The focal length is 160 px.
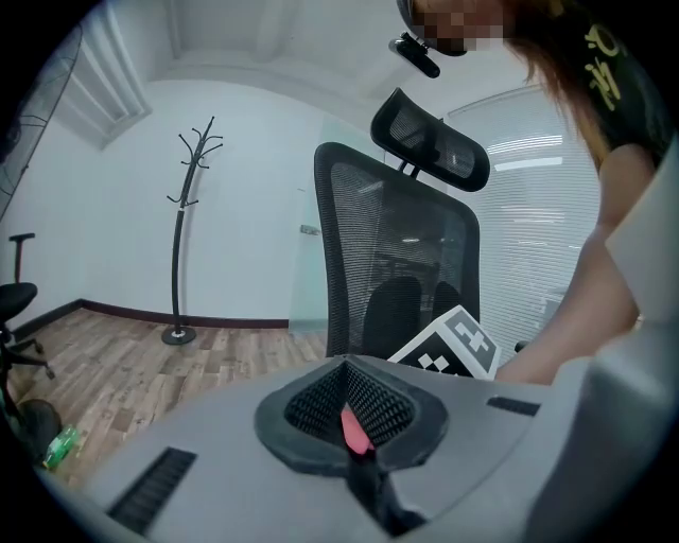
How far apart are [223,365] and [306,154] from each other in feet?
6.263

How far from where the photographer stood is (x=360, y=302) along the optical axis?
0.802 feet

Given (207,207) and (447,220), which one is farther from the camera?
(207,207)

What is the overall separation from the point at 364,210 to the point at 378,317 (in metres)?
0.195

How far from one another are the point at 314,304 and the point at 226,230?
3.414 ft

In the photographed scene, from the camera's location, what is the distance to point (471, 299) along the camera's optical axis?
0.364 meters

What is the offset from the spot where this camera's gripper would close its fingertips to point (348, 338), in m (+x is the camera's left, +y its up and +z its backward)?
(-0.004, -0.045, -0.118)

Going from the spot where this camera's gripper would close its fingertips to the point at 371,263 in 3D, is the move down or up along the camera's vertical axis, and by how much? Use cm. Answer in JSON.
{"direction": "up", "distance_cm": 6.9}

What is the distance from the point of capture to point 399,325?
27.0 cm

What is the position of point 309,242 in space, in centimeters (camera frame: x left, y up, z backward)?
(28.8, 28.0, -144.0)

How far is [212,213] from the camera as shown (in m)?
1.088

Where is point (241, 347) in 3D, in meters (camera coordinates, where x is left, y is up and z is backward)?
(0.751, -0.567, -1.033)

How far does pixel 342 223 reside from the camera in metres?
0.258

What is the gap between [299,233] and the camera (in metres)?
1.449

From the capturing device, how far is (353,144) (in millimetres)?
1591

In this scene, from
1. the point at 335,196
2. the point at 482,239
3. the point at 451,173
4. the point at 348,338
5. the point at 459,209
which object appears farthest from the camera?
the point at 482,239

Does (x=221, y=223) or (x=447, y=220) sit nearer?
(x=447, y=220)

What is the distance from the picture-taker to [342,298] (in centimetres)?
23.2

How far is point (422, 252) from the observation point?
0.330 meters

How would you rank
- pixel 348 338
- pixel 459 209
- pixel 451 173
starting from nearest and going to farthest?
pixel 348 338 < pixel 451 173 < pixel 459 209

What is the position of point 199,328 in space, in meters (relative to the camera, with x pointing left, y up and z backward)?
(1.244, -0.493, -1.102)

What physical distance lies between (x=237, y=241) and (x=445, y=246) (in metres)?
1.448

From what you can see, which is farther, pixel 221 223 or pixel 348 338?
pixel 221 223

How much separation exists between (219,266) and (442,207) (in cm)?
154.8

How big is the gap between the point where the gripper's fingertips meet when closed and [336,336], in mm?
118

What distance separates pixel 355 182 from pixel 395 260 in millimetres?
170

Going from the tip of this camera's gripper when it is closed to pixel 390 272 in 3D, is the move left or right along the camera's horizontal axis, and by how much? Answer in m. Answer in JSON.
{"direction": "right", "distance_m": 0.084}
